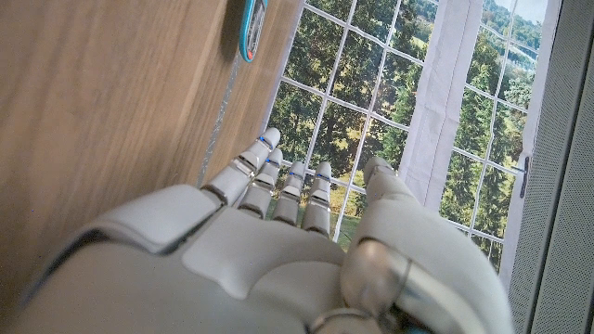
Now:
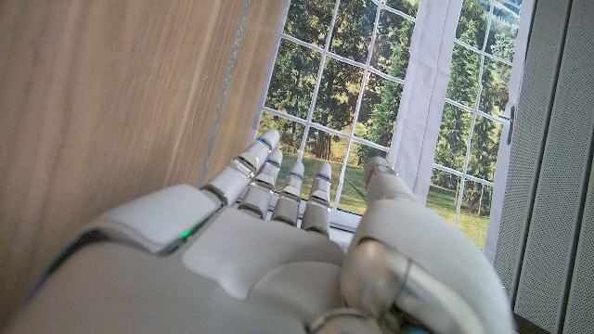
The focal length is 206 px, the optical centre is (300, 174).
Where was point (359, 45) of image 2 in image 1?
[362, 90]
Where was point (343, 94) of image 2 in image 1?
[343, 140]
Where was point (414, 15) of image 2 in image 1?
[422, 58]
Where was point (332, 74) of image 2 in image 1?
[332, 119]
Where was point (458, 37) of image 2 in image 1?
[468, 82]
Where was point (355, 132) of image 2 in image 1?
[354, 180]
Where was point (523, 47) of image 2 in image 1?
[540, 94]
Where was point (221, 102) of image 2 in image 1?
[198, 183]
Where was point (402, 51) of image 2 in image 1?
[408, 96]
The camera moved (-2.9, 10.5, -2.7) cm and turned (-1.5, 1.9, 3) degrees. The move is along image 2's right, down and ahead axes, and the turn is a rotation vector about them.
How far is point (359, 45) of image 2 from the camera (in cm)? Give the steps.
In image 1: (362, 90)
Lens distortion: small, but non-square pixels can throw off triangulation
Estimated depth ≈ 60.2 cm
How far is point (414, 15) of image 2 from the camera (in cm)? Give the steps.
In image 1: (422, 58)
Lens distortion: small, but non-square pixels can throw off triangulation
Estimated depth ≈ 63.9 cm
